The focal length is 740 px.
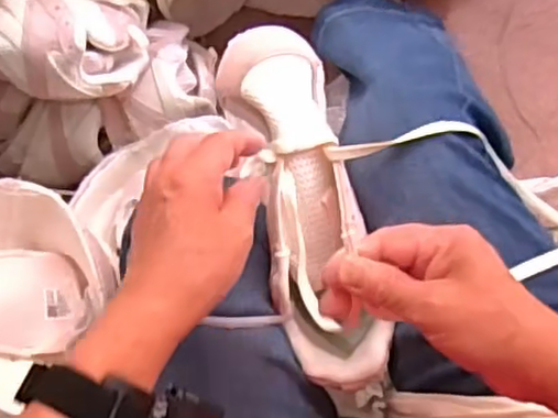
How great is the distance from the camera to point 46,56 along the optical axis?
658mm

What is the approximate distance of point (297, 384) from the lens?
0.477m

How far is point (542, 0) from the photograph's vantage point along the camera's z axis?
0.887 m

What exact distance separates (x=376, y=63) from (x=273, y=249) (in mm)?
184

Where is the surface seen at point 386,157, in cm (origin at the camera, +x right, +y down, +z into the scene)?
(6.9, -3.3, 47.6)

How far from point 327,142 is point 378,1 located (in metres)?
0.348

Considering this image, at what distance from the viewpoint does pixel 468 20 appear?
2.923 feet

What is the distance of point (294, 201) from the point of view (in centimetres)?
46.3

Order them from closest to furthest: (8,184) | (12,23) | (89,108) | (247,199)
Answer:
(247,199) < (8,184) < (12,23) < (89,108)

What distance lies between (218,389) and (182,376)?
0.023 meters

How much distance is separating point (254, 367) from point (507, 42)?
596mm

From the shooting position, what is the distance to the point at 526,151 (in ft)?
2.918

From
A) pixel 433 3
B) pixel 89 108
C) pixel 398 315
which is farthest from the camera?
pixel 433 3

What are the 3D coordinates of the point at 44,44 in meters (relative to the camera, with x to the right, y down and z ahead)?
(-0.207, -0.145, 0.655)

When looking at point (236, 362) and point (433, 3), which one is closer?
point (236, 362)

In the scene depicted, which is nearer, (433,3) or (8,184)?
(8,184)

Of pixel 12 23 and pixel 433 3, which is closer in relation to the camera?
pixel 12 23

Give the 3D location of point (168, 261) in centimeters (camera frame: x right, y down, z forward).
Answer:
(-5.5, 2.6, 36.8)

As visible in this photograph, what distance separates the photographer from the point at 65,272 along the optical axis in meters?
0.588

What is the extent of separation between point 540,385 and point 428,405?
132 mm

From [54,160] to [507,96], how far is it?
0.529 meters

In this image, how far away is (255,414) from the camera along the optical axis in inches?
17.74

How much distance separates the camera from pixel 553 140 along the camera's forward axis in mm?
882
